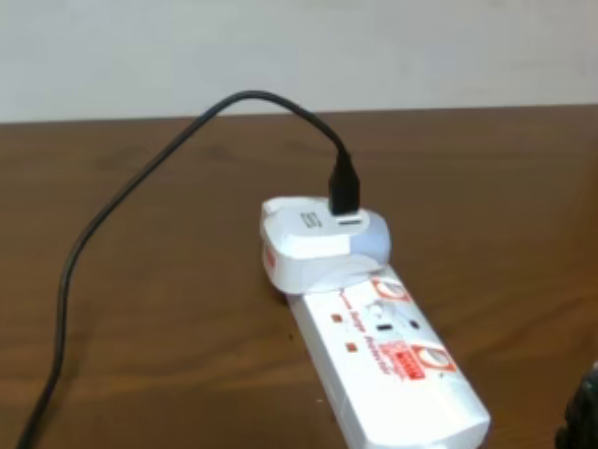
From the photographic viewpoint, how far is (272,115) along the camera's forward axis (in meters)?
0.634

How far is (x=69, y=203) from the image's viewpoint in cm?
45.9

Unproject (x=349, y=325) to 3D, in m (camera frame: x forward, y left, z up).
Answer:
(0.332, -0.025, -0.051)

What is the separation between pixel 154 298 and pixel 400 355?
0.149 meters

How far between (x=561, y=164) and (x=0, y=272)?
1.540 ft

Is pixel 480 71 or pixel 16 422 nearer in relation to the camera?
pixel 16 422

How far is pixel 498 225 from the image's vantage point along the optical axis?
0.488 m

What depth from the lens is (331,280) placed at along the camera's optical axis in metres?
0.351

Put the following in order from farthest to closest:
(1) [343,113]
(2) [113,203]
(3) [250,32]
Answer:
(1) [343,113] > (3) [250,32] > (2) [113,203]

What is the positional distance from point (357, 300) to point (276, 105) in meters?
0.332

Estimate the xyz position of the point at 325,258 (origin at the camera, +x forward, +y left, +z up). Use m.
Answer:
(0.345, -0.013, -0.018)

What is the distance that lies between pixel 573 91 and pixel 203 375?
0.562 m

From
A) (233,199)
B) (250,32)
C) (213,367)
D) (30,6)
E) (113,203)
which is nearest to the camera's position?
(213,367)

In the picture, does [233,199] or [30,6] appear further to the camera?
[30,6]

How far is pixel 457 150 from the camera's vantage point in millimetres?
594

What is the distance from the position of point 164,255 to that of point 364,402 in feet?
0.599

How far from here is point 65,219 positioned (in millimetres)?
441

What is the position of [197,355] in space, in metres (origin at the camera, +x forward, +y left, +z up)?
(0.341, 0.055, -0.070)

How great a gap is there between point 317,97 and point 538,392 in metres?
0.378

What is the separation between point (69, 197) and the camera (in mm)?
468

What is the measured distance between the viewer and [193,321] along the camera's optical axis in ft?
1.196

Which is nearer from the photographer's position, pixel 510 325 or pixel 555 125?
pixel 510 325

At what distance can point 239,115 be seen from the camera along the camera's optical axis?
0.627 m
